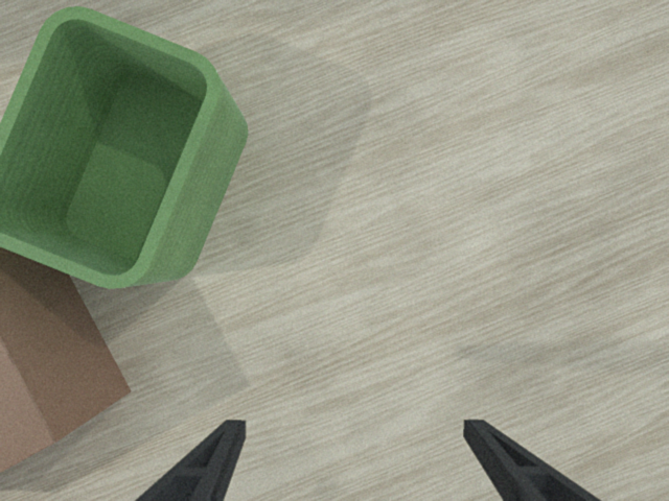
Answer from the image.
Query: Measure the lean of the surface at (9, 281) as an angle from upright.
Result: Approximately 0°
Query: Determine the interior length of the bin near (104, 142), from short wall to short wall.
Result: Approximately 84 millimeters
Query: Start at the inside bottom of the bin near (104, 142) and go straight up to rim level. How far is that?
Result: Approximately 51 millimeters
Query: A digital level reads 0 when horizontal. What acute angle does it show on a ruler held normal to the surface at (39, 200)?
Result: Approximately 0°
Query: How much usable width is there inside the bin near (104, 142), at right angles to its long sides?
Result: Approximately 61 millimeters
